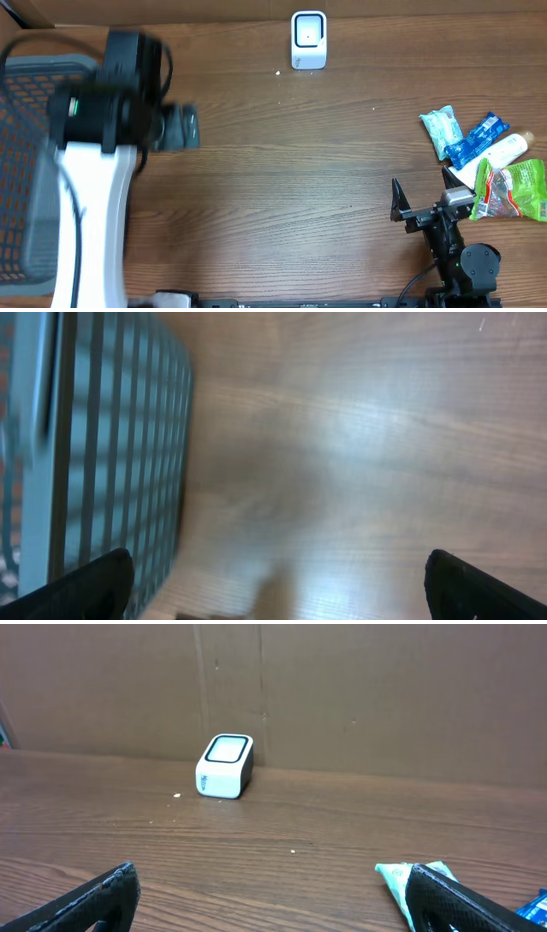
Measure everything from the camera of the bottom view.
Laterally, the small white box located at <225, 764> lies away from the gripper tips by 9 cm left.
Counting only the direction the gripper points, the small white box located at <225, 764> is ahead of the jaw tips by 40 cm.
